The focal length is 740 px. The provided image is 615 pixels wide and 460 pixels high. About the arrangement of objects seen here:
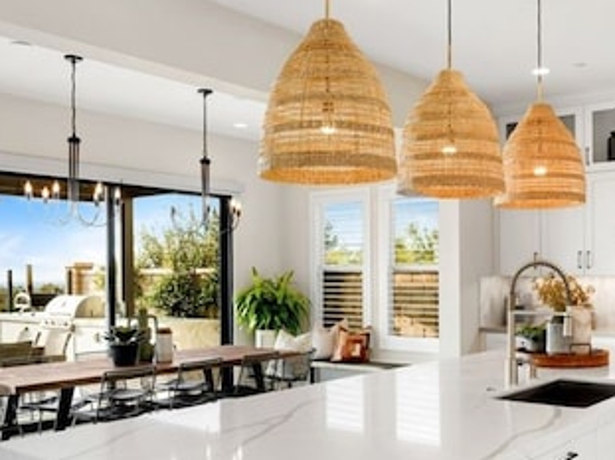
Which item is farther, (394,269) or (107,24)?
(394,269)

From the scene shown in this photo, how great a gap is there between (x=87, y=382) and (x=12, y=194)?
264 cm

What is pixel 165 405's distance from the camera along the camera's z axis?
5.33 meters

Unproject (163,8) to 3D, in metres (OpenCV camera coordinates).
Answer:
(-0.72, -1.11, 3.95)

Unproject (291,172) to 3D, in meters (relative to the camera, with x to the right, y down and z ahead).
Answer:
(-0.05, -0.21, 2.76)

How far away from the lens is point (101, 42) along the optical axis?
3.69 meters

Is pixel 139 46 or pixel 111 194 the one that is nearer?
pixel 139 46

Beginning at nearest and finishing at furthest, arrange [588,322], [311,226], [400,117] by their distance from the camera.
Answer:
[588,322] < [400,117] < [311,226]

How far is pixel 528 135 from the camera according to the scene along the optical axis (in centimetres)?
336

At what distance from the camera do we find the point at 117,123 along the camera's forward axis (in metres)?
7.09

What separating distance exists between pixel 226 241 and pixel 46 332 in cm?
209

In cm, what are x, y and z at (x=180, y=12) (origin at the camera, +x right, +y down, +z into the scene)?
(-64, -112, 403)

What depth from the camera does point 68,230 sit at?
7.07 metres

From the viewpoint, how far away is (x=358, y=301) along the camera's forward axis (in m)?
7.91

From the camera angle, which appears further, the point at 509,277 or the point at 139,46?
the point at 509,277

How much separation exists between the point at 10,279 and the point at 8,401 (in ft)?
7.35

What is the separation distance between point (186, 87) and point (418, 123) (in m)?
3.57

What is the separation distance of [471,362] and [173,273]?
466 centimetres

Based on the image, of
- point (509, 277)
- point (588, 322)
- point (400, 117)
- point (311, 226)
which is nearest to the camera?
point (588, 322)

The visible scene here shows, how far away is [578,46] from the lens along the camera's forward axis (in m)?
4.78

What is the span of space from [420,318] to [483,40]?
3.29 meters

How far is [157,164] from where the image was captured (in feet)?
24.2

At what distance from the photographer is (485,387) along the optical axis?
288 centimetres
